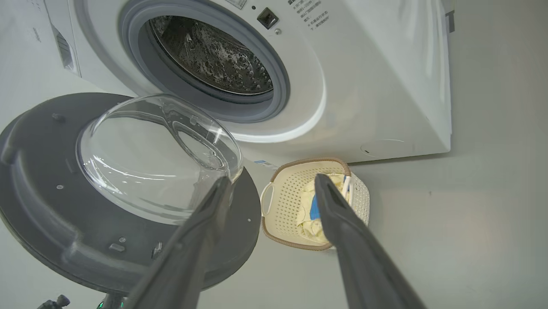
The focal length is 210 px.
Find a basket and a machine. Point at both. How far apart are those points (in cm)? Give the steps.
Basket: at (296, 174), depth: about 67.5 cm
Machine: at (317, 74), depth: about 33.3 cm
Gap in the image plane: about 19.3 cm
Depth gap = 67.5 - 33.3 = 34.2 cm
Total distance = sqrt(gap in the image plane^2 + depth gap^2) = sqrt(19.3^2 + 34.2^2) = 39.3 cm
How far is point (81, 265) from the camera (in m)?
0.217
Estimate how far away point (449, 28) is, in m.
0.563
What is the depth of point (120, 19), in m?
0.334
